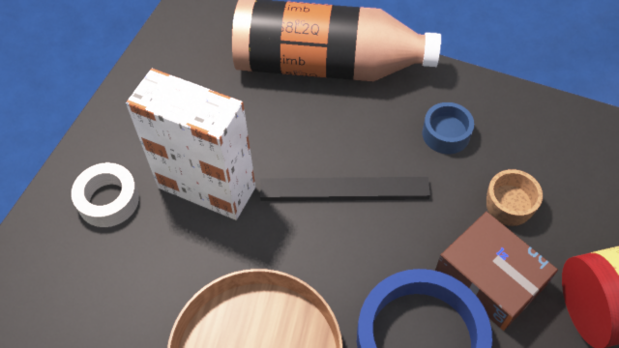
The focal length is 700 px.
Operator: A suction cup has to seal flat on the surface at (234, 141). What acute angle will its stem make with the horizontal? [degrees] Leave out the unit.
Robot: 0
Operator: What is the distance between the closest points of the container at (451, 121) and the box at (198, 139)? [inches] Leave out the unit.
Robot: 6.2
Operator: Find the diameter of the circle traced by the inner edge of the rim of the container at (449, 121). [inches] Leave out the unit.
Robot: 1.4
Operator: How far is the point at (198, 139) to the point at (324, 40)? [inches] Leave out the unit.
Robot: 6.9
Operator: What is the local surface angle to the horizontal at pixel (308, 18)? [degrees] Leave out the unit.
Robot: 8
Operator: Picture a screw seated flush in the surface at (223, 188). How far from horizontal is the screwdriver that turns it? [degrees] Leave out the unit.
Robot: 0
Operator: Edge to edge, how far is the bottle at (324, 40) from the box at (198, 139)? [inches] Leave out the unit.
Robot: 3.7
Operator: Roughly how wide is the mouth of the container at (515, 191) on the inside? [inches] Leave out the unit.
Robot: 1.4
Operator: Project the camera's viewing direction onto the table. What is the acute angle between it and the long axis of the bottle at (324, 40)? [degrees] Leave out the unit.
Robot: 82
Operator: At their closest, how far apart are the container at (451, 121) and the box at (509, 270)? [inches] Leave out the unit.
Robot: 3.0
